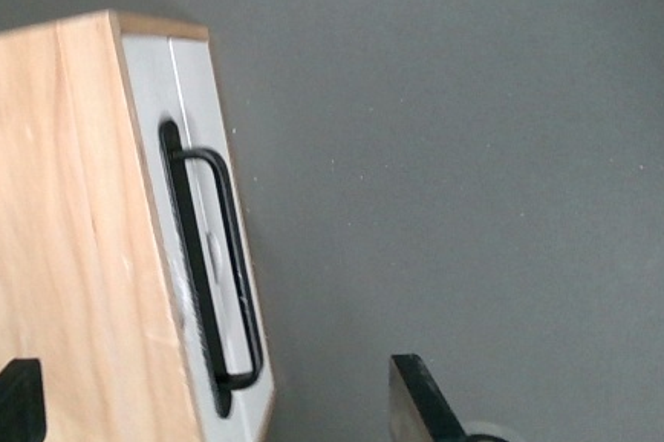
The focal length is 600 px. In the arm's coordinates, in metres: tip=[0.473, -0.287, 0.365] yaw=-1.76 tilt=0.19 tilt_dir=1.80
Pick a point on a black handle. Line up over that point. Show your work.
Black handle: at (228, 383)
Spot straight below the gripper: (317, 172)
Offset right in the picture ≈ -0.049 m
Offset up in the picture ≈ -0.119 m
Picture right, in the arm's axes = (cos(yaw), sin(yaw)) = (cos(-1.76), sin(-1.76)) = (-0.188, -0.982)
Picture up, in the arm's axes = (-sin(yaw), cos(yaw)) = (0.982, -0.188)
Move = offset right * picture right + offset up * picture up = -0.049 * (-0.188, -0.982) + (-0.119) * (0.982, -0.188) = (-0.108, 0.070) m
New position = tip + move = (0.473, -0.287) + (-0.108, 0.070) = (0.365, -0.217) m
Length of the move = sqrt((-0.108)^2 + 0.070^2) = 0.129 m
Lined up to begin with (within 0.02 m)? 0.129 >= 0.02, so no
